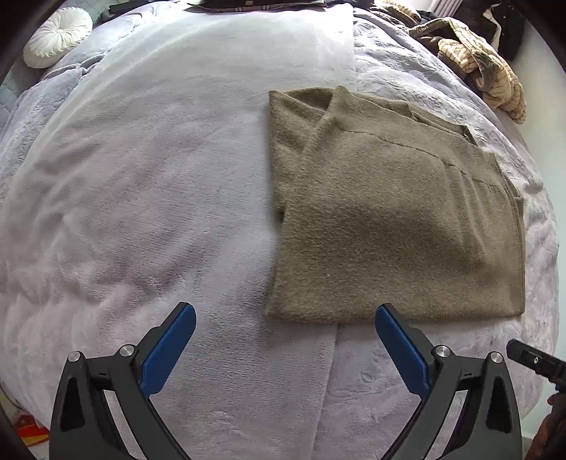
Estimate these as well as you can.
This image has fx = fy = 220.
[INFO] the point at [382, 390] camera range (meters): 0.15
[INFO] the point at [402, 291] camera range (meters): 0.18
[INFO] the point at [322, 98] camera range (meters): 0.23
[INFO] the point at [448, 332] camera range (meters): 0.17
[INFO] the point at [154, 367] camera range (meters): 0.06
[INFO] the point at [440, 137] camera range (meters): 0.23
